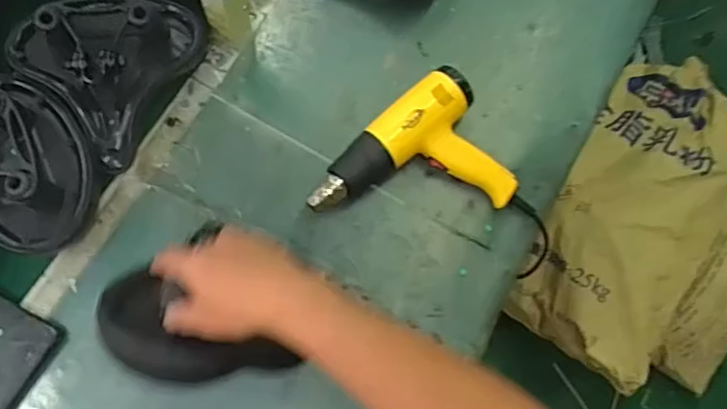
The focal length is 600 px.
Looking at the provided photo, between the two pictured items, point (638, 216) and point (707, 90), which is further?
point (707, 90)

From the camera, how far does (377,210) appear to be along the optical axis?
828mm

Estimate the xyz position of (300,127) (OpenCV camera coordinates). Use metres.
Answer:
(-0.090, -0.109, 0.861)

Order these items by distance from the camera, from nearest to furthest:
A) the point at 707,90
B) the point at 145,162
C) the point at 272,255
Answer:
the point at 272,255 < the point at 145,162 < the point at 707,90

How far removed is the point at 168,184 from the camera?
2.702ft

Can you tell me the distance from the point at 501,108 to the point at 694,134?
609 mm

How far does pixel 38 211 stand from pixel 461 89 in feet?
1.868

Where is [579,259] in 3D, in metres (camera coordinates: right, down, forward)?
(0.437, 0.112, 1.217)

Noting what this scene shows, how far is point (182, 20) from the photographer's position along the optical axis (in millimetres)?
835

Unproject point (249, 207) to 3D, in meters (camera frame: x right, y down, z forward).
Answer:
(-0.158, 0.005, 0.834)

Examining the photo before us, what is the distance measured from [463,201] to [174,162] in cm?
40.6

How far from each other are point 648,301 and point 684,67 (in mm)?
558

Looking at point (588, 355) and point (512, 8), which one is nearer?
point (512, 8)

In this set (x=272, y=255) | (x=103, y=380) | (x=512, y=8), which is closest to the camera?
(x=272, y=255)

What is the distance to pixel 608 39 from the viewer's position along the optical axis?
2.968 ft

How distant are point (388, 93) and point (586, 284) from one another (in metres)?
0.602

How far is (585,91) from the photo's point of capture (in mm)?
874

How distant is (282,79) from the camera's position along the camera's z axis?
0.882 metres

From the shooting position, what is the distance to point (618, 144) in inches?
49.09

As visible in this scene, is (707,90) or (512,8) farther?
(707,90)

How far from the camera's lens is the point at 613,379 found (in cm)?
117.9

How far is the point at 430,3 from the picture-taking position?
36.13 inches

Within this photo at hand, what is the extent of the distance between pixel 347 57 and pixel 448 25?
6.37 inches
